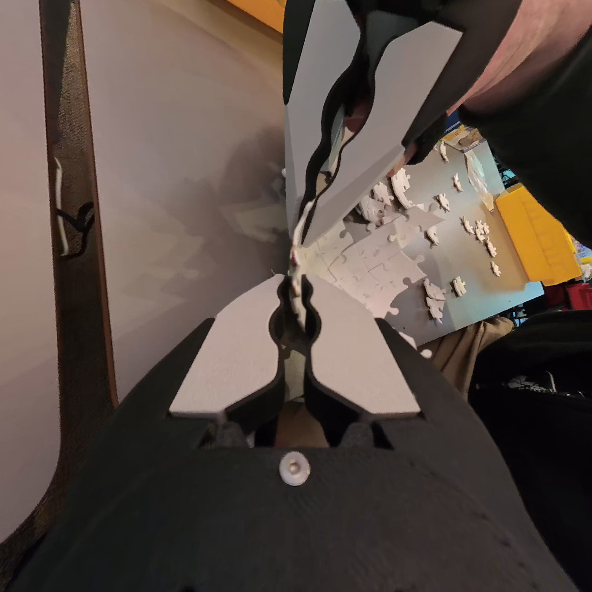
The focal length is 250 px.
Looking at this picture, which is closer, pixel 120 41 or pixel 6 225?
pixel 6 225

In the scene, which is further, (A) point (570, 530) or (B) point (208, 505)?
(A) point (570, 530)

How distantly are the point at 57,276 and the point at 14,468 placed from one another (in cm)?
6.7

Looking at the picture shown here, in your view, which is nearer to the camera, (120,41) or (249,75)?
(120,41)

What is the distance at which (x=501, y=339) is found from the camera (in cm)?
35.4

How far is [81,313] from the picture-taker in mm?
103

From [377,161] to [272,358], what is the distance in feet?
0.316

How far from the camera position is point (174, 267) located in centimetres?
11.7

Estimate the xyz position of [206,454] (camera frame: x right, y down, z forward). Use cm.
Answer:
(-1.8, 3.2, 5.1)

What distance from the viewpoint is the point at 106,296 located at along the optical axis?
98mm

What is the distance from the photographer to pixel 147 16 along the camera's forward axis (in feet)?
0.468

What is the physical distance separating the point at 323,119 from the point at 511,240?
2.794 feet

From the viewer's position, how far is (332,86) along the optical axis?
4.37 inches

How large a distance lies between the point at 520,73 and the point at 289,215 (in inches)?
7.15

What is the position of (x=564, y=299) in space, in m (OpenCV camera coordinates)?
(2.249, 0.032, 2.079)

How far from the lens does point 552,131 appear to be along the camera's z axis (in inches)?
7.39

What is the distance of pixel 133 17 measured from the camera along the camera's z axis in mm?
137
